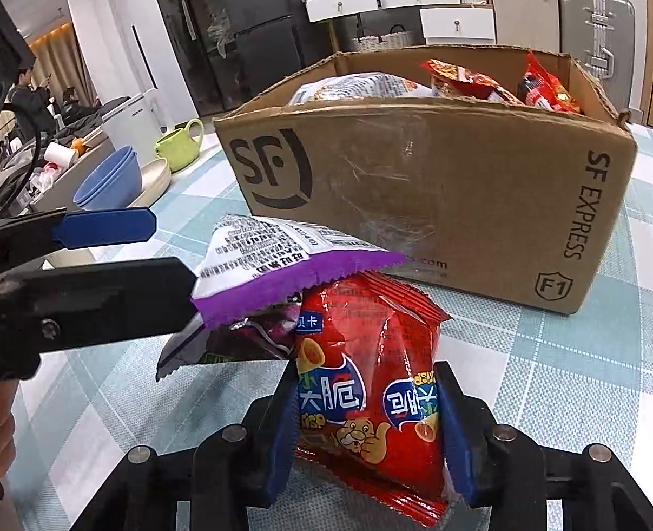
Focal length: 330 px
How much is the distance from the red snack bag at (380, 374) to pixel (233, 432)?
Around 48mm
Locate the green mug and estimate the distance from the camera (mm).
(178, 145), 697mm
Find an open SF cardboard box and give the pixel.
(433, 184)
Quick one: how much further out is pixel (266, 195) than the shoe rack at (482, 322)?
Not in frame
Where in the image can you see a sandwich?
Not found
